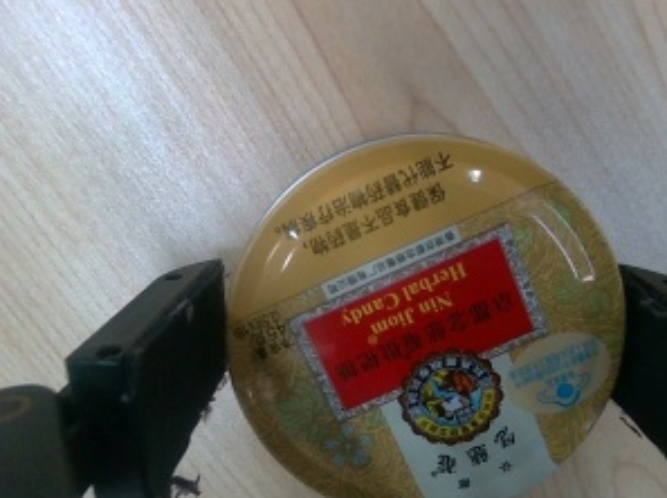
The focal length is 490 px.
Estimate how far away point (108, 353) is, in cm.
6.3
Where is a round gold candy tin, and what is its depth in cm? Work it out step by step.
Pixel: (427, 308)
Opposite edges: (230, 326), (623, 326)
Span in the image = 623 - 230 = 393 px
Physical span ≈ 6.1 cm
Depth = focal length · physical span / span in the image = 490 · 6.1 / 393 = 7.6 cm
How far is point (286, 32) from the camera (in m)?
0.095
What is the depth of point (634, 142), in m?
0.102
